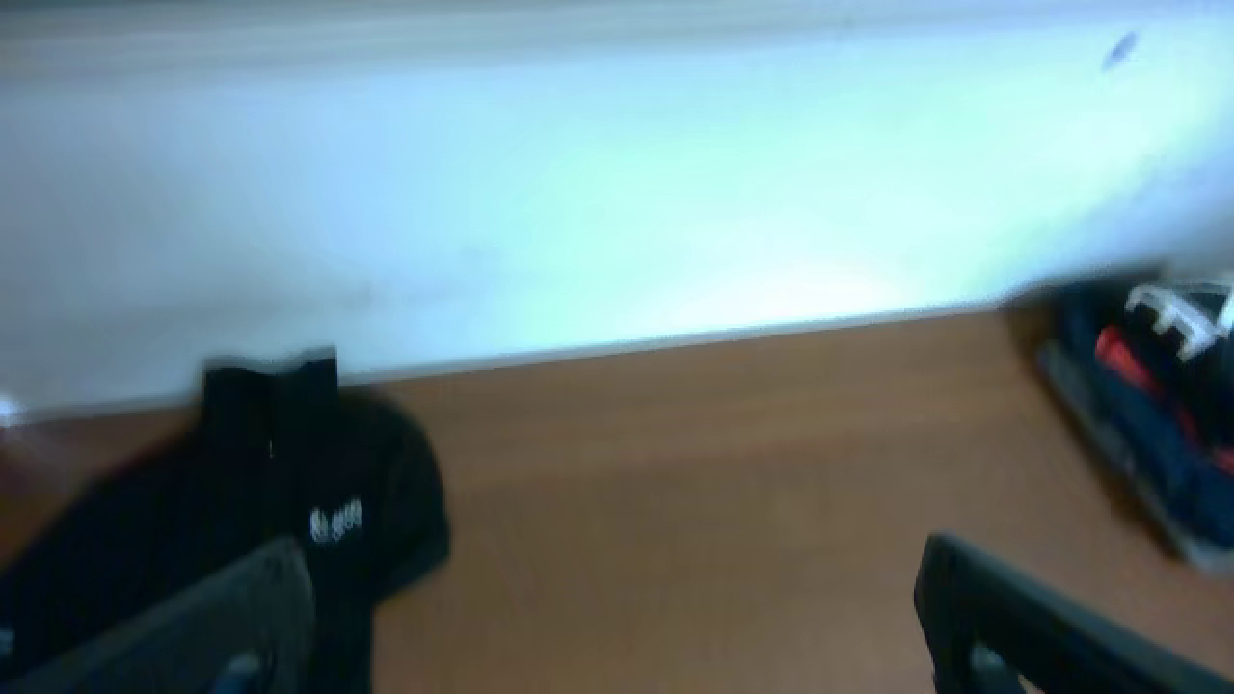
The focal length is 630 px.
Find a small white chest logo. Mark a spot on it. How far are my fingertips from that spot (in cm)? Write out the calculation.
Where the fingertips would meet: at (611, 569), depth: about 9.5 cm
Small white chest logo: at (332, 527), depth: about 57.1 cm
Ahead = object depth - fingertip depth = 57.1 - 9.5 = 47.6 cm
Right of the fingertips: about -26.1 cm
Down from the fingertips: about 13.1 cm
Distance = sqrt(ahead^2 + right^2 + down^2) = sqrt(47.6^2 + (-26.1)^2 + 13.1^2) = 55.8 cm
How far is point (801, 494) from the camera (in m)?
0.62
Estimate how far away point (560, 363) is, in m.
0.70
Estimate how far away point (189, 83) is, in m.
0.40
